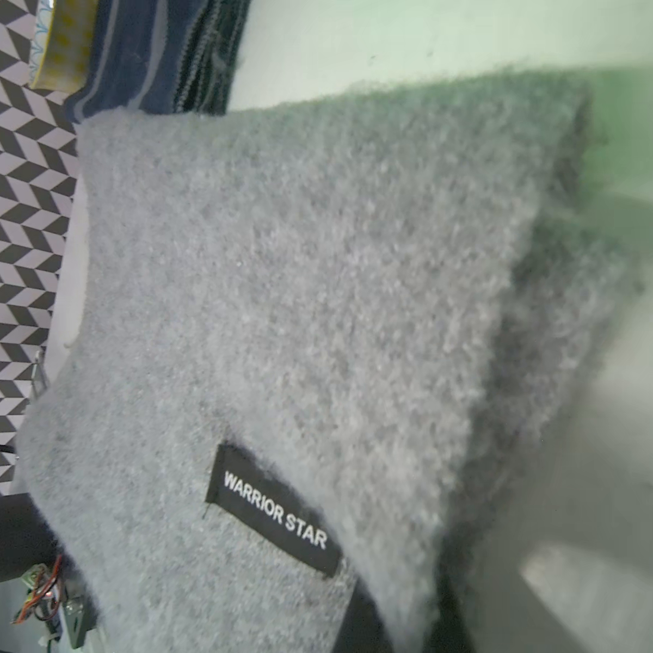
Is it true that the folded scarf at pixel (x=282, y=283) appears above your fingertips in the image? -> Yes.
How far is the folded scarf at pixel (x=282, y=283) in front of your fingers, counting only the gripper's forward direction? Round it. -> 0.03 meters.
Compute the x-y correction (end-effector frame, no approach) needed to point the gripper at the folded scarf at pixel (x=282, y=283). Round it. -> Left 0.03 meters, up 0.06 meters.
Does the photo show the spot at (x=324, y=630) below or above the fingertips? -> Below.
